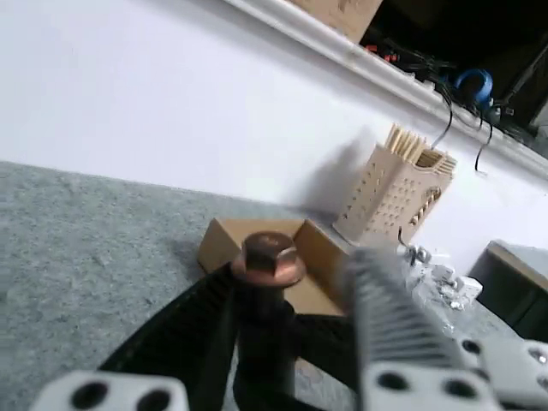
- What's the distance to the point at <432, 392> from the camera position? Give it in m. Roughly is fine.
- 0.07 m
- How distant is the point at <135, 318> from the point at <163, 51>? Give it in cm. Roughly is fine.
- 29 cm
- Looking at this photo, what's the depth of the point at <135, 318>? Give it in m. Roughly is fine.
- 0.29 m
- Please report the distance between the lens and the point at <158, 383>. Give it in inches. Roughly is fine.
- 3 in
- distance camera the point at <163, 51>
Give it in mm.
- 425 mm
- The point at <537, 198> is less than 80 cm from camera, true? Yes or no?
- No
